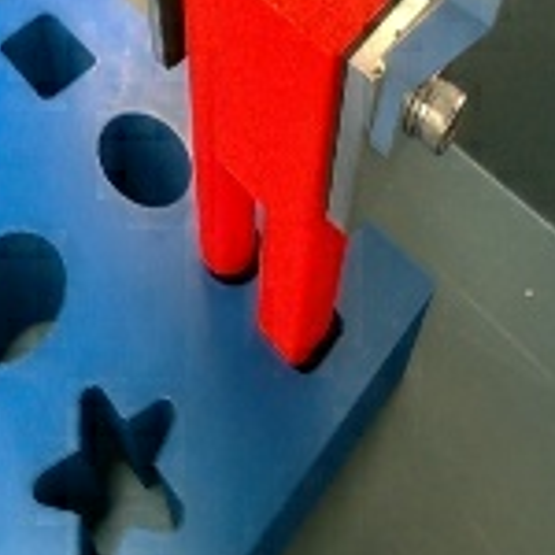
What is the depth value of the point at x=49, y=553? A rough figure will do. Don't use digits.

sixteen centimetres

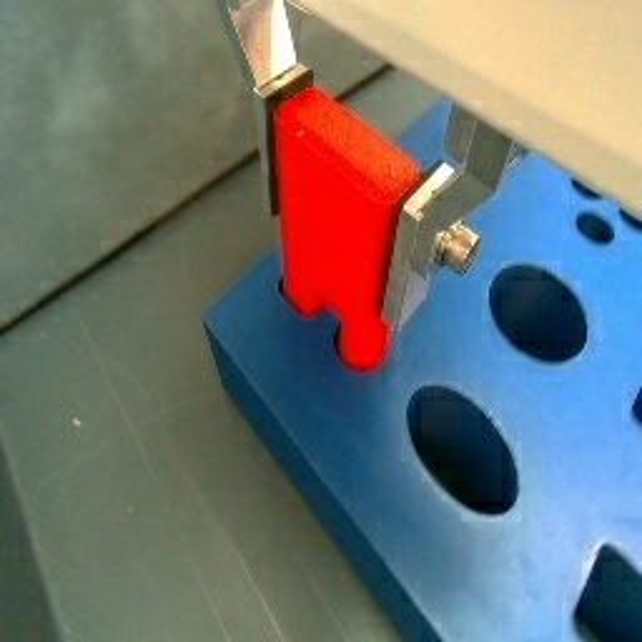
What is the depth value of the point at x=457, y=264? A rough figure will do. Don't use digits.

eleven centimetres

